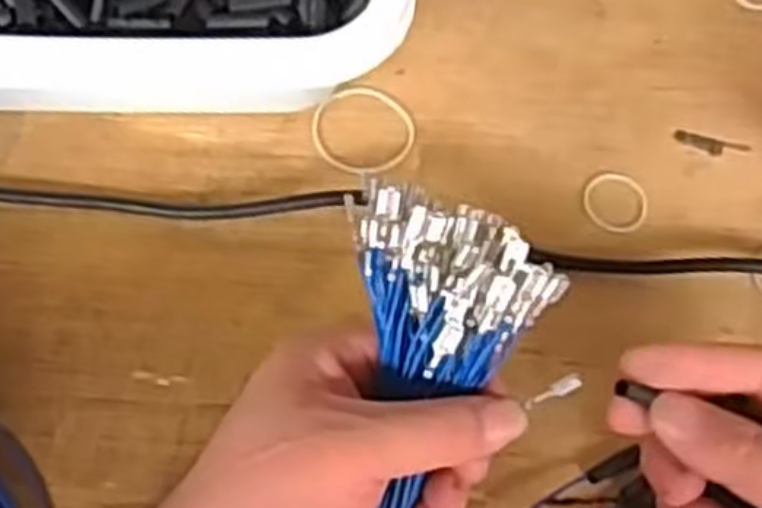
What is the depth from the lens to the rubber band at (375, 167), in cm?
51.8
